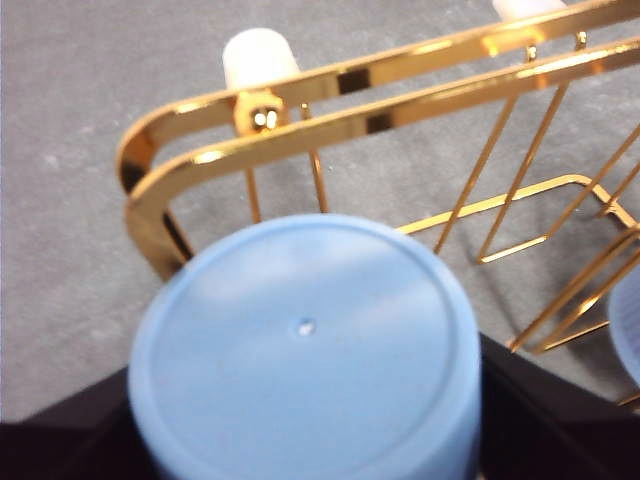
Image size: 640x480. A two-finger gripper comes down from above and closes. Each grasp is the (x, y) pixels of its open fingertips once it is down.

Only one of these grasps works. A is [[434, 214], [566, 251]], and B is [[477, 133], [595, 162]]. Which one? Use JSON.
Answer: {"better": "B", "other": "misses"}

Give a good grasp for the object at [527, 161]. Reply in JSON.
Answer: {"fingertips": [[504, 132], [567, 152]]}

